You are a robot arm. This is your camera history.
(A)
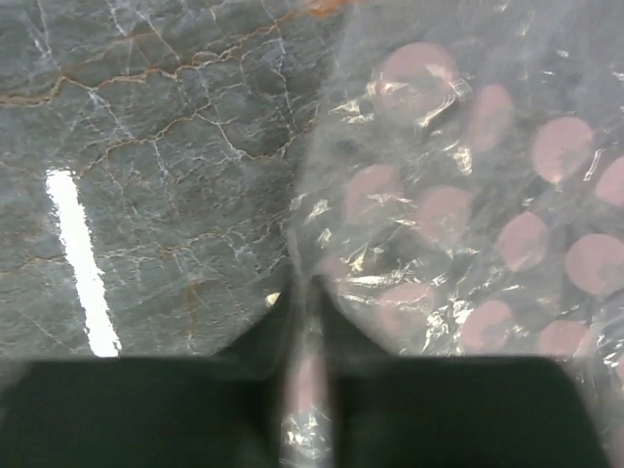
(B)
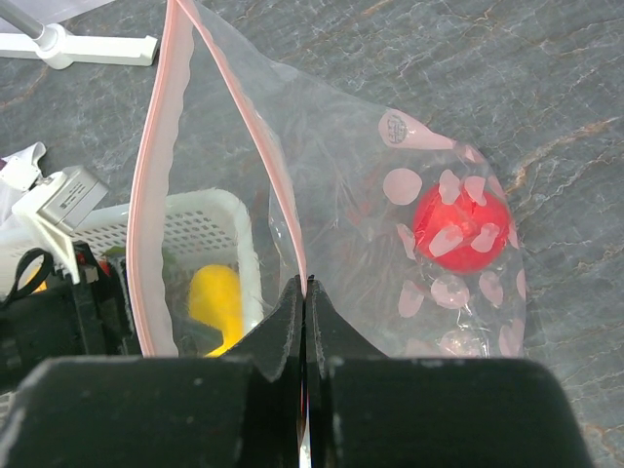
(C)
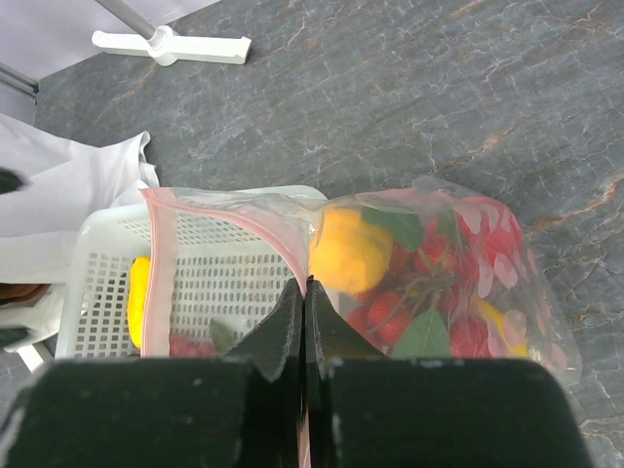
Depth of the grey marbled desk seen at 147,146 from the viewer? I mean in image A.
approx. 13.1 centimeters
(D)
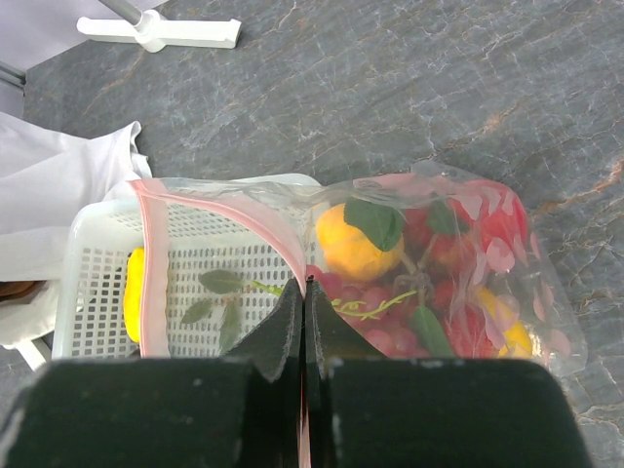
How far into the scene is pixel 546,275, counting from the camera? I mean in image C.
approx. 35.0 centimeters
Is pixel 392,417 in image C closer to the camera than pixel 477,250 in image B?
yep
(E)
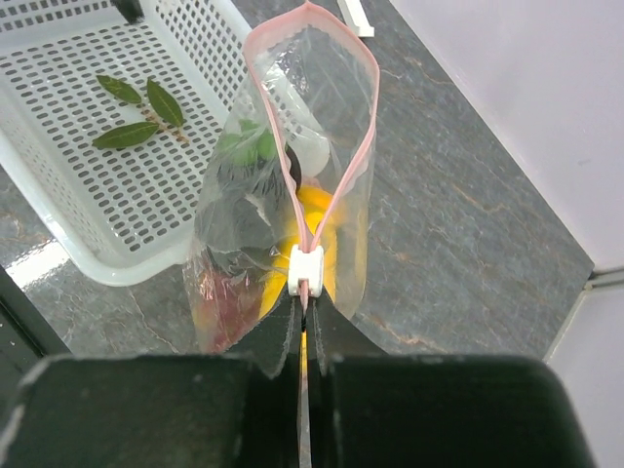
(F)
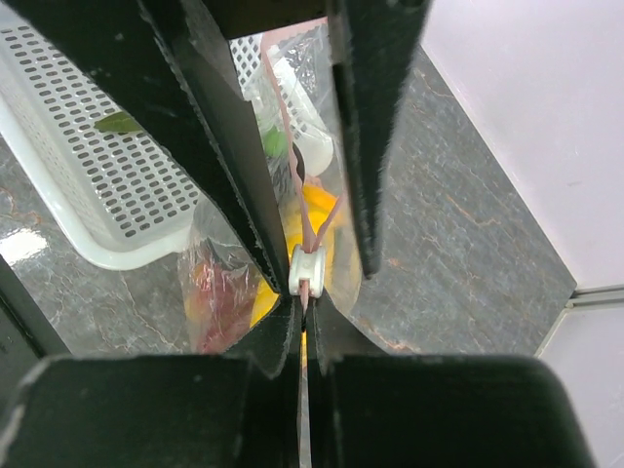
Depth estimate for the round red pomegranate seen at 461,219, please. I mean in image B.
approx. 33.8 centimeters
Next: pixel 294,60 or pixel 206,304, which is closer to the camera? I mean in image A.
pixel 294,60
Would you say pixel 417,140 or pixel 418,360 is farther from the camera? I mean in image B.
pixel 417,140
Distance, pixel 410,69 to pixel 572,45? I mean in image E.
approx. 23.4 centimeters
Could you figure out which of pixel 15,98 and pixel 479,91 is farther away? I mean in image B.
pixel 15,98
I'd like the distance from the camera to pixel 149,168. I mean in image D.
approx. 57.7 centimeters
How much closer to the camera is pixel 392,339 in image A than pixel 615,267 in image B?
15.1 centimeters
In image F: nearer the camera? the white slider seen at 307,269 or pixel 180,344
the white slider seen at 307,269
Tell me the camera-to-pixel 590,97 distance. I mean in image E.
approx. 56.9 centimeters
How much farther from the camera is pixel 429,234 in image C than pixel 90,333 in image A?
13.3 centimeters
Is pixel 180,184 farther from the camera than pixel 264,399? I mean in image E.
yep
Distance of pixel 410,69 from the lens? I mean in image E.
approx. 64.7 centimeters
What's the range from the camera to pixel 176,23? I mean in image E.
approx. 45.9 centimeters
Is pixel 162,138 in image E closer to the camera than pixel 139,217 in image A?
nope
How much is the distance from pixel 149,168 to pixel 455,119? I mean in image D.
approx. 43.6 centimeters
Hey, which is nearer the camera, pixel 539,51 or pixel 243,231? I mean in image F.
pixel 243,231
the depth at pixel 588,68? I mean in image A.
approx. 15.6 centimeters
